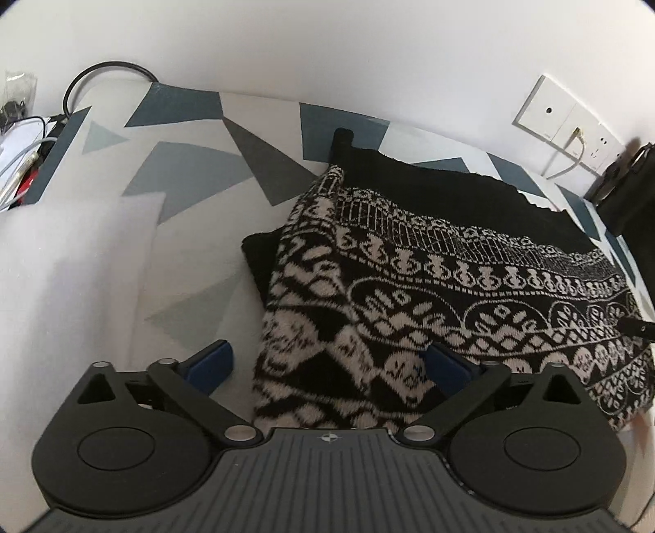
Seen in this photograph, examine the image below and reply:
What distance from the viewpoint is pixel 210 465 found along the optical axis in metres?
0.048

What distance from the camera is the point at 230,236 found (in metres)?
0.193

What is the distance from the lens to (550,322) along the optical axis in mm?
185

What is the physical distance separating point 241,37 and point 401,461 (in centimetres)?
36.2

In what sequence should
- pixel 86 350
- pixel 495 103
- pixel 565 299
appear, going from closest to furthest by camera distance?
pixel 86 350 < pixel 565 299 < pixel 495 103

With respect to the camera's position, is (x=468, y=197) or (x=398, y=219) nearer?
(x=398, y=219)

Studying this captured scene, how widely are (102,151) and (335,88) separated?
0.263 meters

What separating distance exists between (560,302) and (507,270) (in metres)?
0.065

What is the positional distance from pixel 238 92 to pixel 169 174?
0.526ft

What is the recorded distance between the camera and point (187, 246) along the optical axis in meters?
0.180

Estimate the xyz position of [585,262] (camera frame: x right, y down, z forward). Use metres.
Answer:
(0.305, -0.011, 0.266)

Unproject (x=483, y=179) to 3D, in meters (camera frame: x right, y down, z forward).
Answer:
(0.161, -0.095, 0.277)

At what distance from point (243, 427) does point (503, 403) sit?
0.078 meters

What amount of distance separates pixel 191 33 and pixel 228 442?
362mm

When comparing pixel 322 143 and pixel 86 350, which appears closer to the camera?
pixel 86 350

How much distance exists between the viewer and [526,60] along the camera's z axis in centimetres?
25.8

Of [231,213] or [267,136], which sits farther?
[267,136]

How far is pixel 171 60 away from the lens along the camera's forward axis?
24.9 cm

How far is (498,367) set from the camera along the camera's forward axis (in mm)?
87

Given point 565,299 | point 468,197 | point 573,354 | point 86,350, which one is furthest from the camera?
point 468,197

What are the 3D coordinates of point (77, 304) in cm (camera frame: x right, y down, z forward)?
(-15.5, 2.0, 14.0)

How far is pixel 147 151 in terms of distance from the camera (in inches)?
8.78

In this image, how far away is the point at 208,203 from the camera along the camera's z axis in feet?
0.667
